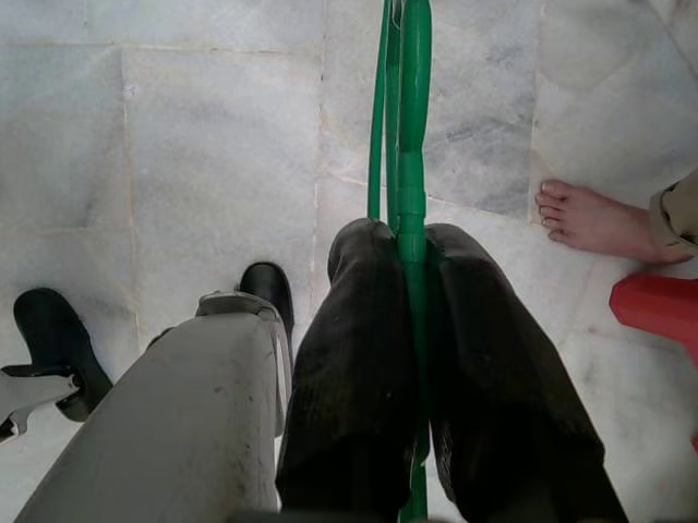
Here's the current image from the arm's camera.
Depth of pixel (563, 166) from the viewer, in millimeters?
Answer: 661 mm.
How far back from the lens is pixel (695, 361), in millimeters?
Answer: It's 593 mm away.
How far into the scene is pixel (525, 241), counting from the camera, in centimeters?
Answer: 66.0 cm, roughly.
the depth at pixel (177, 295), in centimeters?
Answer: Approximately 61.3 cm.
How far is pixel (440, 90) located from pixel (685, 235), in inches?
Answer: Best guess: 13.9 in.
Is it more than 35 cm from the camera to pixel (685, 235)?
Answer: Yes.
